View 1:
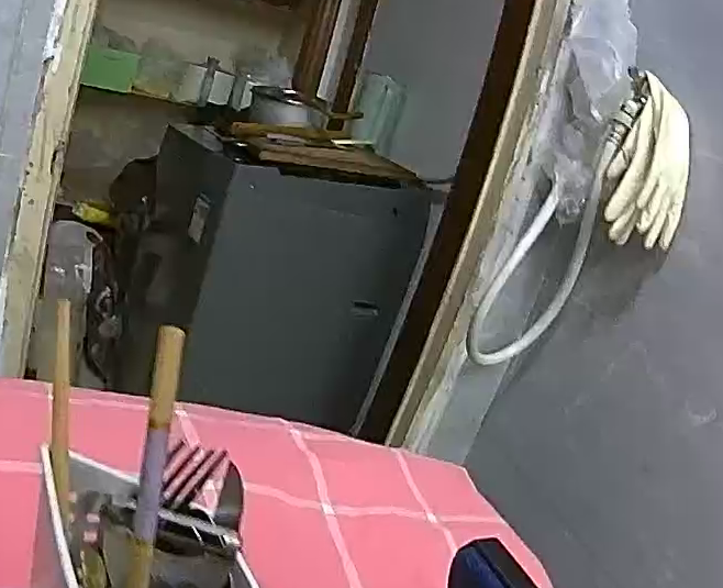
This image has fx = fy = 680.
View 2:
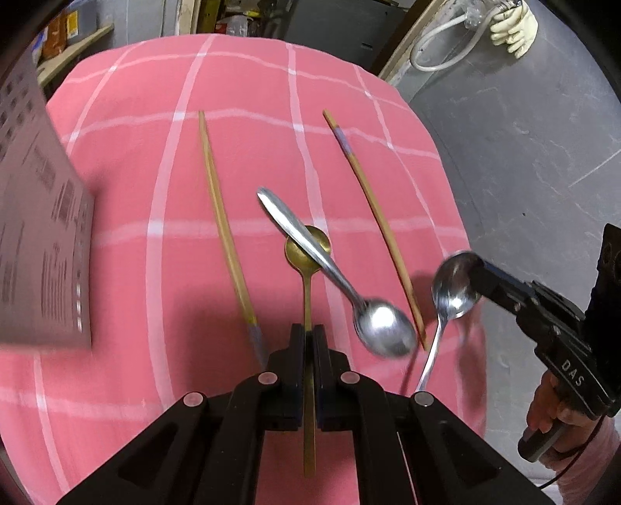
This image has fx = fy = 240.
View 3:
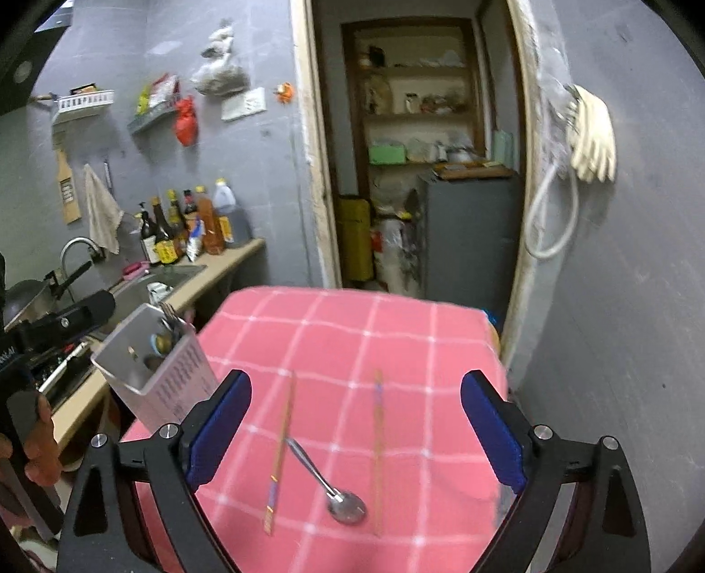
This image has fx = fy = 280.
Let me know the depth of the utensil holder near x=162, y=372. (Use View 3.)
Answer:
220 mm.
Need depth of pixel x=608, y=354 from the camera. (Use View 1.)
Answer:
999 mm.
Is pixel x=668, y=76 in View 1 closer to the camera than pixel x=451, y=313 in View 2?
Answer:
Nope.
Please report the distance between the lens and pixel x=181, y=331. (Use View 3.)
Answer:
274 mm.
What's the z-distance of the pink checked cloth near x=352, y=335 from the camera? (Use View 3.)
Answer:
444 mm.
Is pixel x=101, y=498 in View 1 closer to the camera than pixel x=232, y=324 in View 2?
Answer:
Nope.
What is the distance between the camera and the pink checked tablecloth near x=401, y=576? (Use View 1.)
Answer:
467 mm.
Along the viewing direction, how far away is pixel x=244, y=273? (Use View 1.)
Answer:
1343 mm.
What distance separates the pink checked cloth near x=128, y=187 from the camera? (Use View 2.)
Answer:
116 mm.
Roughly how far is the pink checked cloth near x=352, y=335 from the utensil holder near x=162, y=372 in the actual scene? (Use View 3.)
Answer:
293 mm.
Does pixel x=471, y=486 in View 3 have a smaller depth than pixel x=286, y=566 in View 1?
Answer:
Yep.
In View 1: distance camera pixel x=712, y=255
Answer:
857 mm.
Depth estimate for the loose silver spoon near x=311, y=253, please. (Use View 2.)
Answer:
138 mm.
